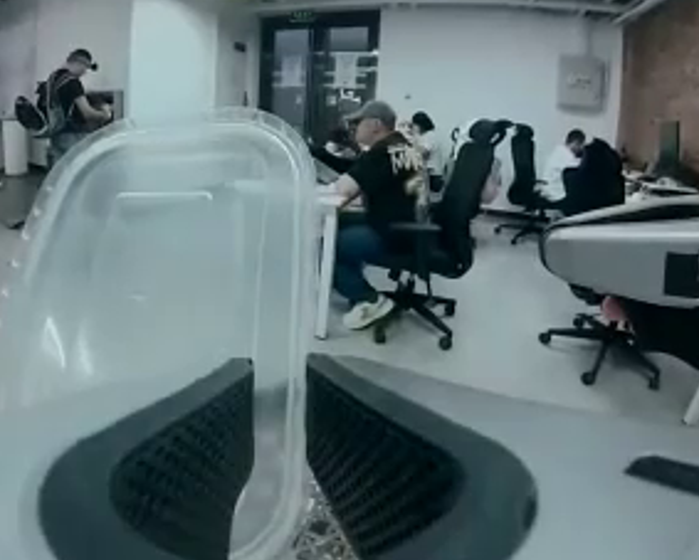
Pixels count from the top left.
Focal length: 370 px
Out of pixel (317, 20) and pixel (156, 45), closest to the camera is pixel (156, 45).
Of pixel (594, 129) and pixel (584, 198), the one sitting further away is pixel (594, 129).
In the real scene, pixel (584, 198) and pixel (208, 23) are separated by 4.30 m, point to point.
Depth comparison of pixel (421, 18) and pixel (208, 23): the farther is pixel (421, 18).
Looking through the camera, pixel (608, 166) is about 2.02 m away.
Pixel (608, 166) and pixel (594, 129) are 2.86 m apart.
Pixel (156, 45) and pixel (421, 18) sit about 3.36 m from each other.
